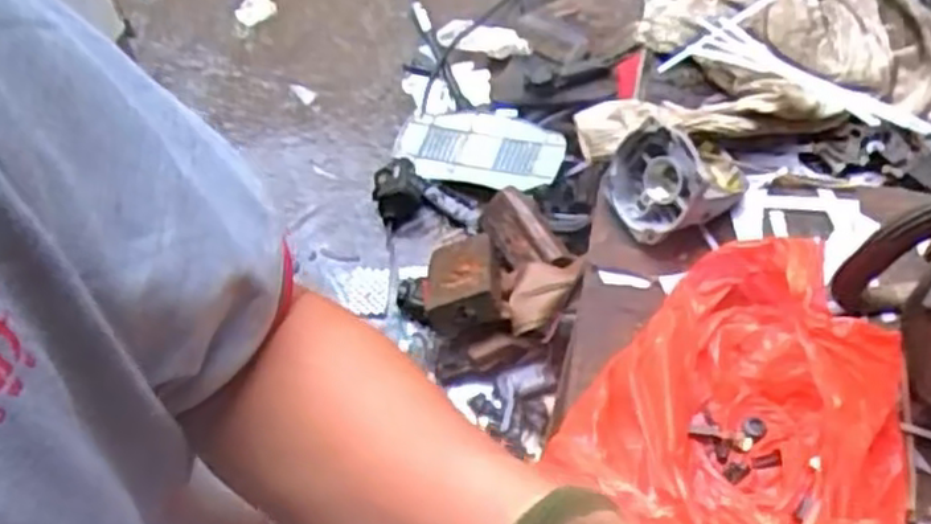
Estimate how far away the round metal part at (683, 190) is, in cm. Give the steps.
Edge pixels: (624, 228), (728, 155)
Actual span ~ 10.3 cm
Span in the image = sqrt((728 - 624)**2 + (228 - 155)**2) = 127 px
Focal length ~ 900 px
Depth = focal length * actual span / span in the image = 900 * 10.3 / 127 = 73.0 cm
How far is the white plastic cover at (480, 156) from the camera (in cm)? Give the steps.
Edge pixels: (396, 138), (562, 163)
Actual span ~ 33.1 cm
Span in the image = sqrt((562 - 396)**2 + (163 - 138)**2) = 168 px
Depth = focal length * actual span / span in the image = 900 * 33.1 / 168 = 177.3 cm
